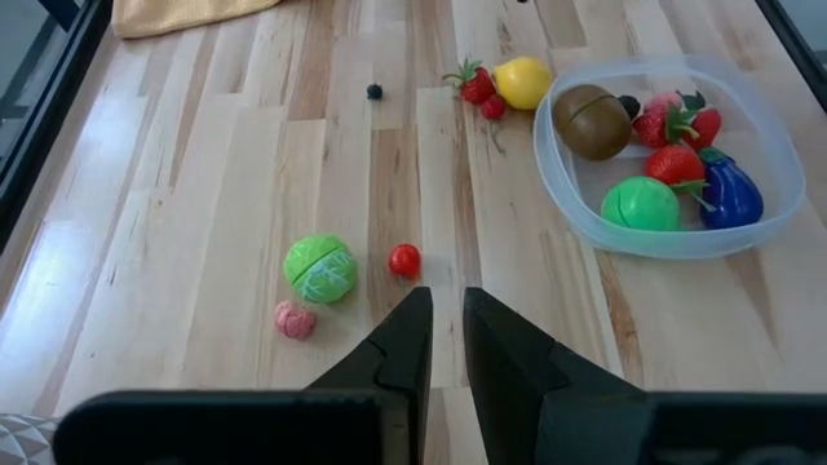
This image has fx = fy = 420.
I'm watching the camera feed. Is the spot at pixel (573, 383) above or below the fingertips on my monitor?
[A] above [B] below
[B] below

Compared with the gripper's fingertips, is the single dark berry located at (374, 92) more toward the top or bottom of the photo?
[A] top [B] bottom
[A] top

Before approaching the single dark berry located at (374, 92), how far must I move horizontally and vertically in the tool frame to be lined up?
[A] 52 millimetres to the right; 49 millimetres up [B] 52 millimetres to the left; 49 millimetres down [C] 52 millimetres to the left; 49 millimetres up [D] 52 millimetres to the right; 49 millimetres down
[C] 52 millimetres to the left; 49 millimetres up

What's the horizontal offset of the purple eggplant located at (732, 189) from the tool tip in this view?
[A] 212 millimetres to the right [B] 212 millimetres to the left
[A] 212 millimetres to the right

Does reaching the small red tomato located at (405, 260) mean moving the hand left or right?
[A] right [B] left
[B] left

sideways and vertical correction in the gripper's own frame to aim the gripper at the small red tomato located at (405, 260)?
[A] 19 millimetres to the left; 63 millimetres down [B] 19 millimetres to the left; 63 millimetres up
[A] 19 millimetres to the left; 63 millimetres down

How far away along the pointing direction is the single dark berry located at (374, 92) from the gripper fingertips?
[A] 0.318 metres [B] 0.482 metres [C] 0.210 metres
[A] 0.318 metres

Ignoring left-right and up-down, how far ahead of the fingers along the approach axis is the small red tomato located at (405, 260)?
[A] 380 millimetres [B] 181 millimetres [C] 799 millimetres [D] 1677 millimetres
[B] 181 millimetres

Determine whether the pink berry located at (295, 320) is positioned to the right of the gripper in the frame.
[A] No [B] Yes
[A] No

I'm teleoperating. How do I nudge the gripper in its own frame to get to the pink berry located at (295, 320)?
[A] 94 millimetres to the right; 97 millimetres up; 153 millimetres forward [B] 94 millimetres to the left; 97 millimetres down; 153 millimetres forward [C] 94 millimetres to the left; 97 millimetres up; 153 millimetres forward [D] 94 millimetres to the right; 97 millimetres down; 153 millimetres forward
[B] 94 millimetres to the left; 97 millimetres down; 153 millimetres forward

